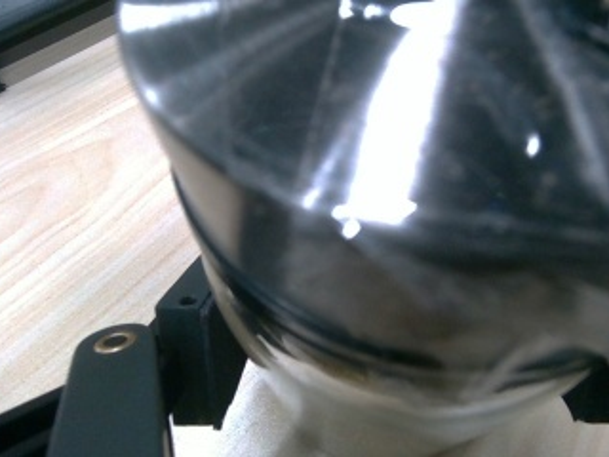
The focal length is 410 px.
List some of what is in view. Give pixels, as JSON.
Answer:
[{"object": "can", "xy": [398, 191]}]

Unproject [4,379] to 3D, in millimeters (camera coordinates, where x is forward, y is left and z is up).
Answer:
(140, 94, -48)

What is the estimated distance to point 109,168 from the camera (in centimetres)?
19.1

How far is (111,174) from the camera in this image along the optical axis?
0.189m

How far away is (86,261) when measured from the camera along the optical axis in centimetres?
16.6

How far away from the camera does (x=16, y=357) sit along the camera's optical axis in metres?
0.149

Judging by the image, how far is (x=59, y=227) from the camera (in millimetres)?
175

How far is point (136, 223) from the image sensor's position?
173mm

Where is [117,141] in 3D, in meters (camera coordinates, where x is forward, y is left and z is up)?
(0.200, 0.086, 0.040)

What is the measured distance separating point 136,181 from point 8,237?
0.169ft

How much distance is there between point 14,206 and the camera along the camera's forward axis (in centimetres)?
18.3

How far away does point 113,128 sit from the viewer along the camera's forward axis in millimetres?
205
